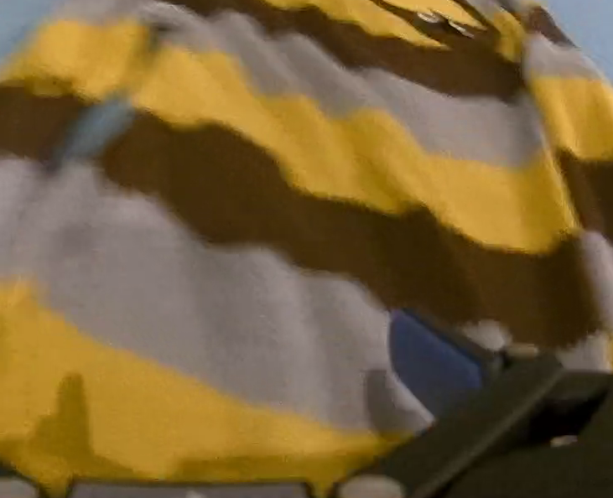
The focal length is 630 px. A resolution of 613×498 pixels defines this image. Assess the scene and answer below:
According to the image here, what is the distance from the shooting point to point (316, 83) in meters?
0.351

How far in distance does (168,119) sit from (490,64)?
0.863 ft

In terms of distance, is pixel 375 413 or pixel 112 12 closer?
pixel 375 413

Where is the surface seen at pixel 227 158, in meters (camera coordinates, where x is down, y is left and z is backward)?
(-0.041, 0.036, -0.284)

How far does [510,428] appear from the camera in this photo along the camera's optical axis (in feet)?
0.270

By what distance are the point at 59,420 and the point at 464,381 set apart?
15.1 centimetres

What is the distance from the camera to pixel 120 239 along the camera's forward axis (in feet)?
0.821

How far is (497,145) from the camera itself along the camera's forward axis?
0.376 meters

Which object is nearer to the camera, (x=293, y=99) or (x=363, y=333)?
(x=363, y=333)

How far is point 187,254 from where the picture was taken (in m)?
0.258

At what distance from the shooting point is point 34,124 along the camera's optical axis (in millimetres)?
268

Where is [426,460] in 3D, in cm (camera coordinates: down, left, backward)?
(2.6, -1.5, -7.3)

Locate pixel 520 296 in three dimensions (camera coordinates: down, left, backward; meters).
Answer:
(0.025, -0.106, -0.295)

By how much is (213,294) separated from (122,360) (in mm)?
45

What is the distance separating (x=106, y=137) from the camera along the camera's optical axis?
0.294 meters

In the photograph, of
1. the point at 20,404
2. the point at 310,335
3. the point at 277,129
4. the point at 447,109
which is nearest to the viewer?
the point at 20,404

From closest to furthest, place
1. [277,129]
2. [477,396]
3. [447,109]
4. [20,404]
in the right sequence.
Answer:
[477,396], [20,404], [277,129], [447,109]

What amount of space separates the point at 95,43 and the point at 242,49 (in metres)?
0.085

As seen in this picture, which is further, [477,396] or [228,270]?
[228,270]

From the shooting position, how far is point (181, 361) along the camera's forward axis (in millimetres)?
230

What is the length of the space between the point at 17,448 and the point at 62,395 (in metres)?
0.027

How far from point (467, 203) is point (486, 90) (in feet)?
0.416

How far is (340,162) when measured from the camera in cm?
32.0
